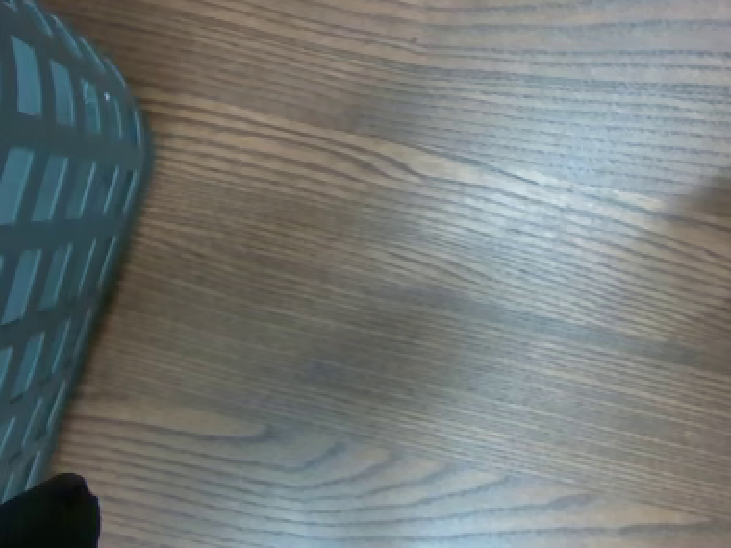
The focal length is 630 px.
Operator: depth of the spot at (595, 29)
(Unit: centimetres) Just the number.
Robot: 31.0
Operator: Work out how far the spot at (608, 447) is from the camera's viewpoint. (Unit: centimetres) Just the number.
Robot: 33.0
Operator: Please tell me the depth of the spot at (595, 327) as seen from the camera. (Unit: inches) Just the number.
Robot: 12.8
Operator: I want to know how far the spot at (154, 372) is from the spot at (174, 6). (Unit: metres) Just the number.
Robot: 0.190
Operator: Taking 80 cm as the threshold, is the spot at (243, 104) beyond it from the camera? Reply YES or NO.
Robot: NO
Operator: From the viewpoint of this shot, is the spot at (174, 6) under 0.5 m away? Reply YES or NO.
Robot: YES
